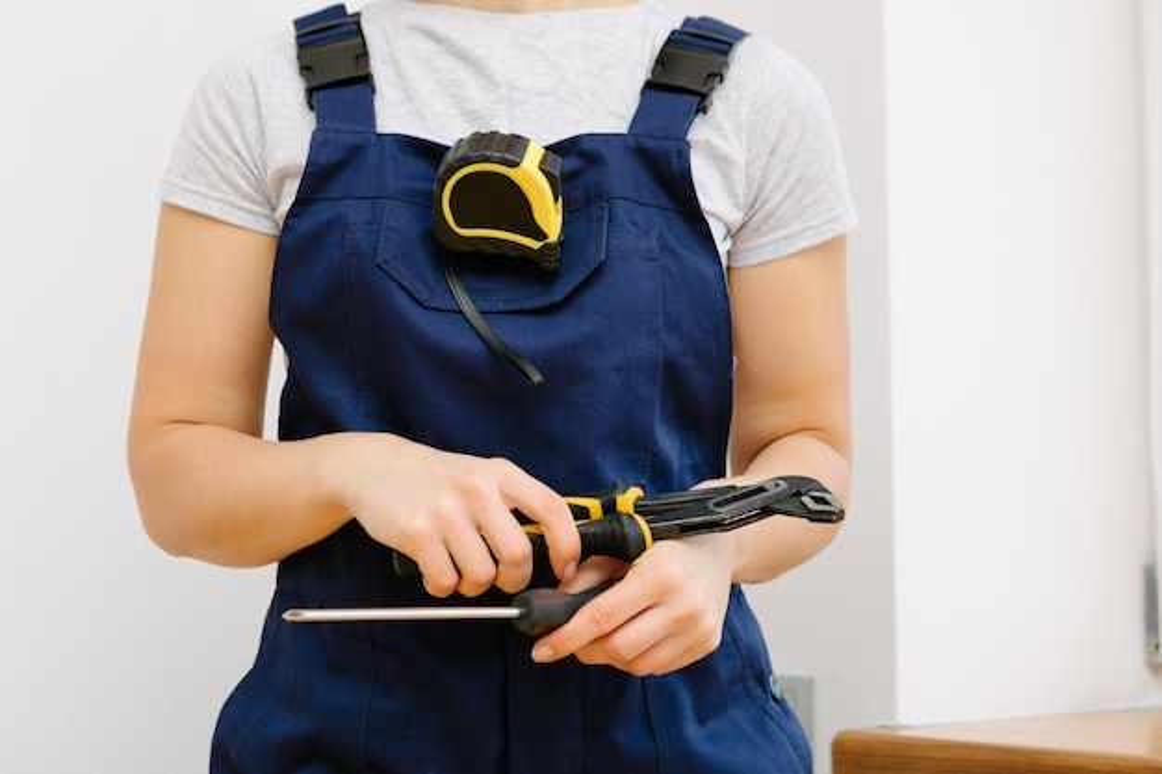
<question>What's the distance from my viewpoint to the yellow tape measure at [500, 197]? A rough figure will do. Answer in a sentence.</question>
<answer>The distance from the camera to the yellow tape measure at [500, 197] is 142 cm.</answer>
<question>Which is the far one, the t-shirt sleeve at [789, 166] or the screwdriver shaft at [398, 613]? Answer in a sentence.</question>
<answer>From the camera's viewpoint, the farther of the t-shirt sleeve at [789, 166] and the screwdriver shaft at [398, 613] is the t-shirt sleeve.</answer>
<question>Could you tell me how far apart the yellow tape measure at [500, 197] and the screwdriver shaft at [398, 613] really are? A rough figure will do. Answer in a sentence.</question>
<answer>The direct distance between the yellow tape measure at [500, 197] and the screwdriver shaft at [398, 613] works out to 29 cm.</answer>
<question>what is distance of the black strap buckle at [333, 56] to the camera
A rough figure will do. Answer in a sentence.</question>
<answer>The camera sees the black strap buckle at [333, 56] at a depth of 153 cm.</answer>
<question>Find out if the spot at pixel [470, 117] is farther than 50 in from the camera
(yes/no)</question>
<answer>Yes.</answer>
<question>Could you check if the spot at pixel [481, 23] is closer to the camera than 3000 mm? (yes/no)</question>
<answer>Yes.</answer>
